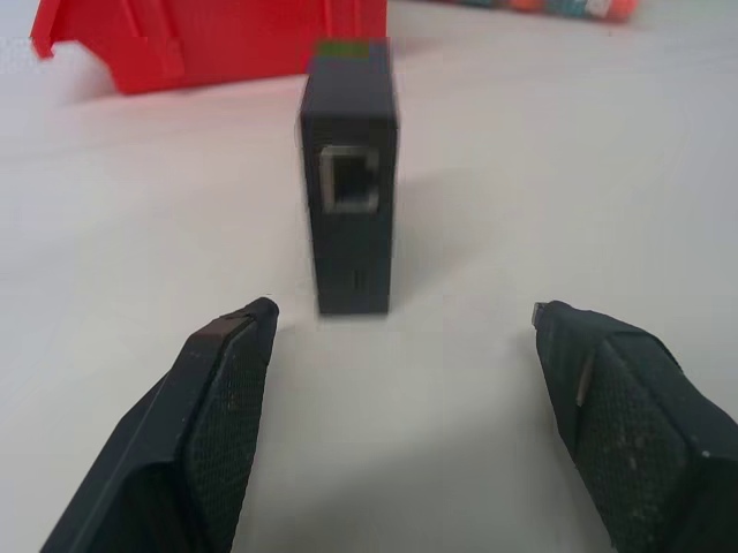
Is it point <324, 258> or point <528, 486> that's closer to the camera? Point <528, 486>
Could you figure out which of the small black box @ <349, 173> and point <76, 33> is farther away? Point <76, 33>
Estimate the distance between the camera and point <195, 393>. No need to be exact. Spell it out. Six centimetres
What's the range from the camera to point <239, 419>? No need to be exact. Spell it out. Eight centimetres
Compute the depth of point <423, 333> in camera coordinates. No need to be exact. Spell it out. Twelve centimetres
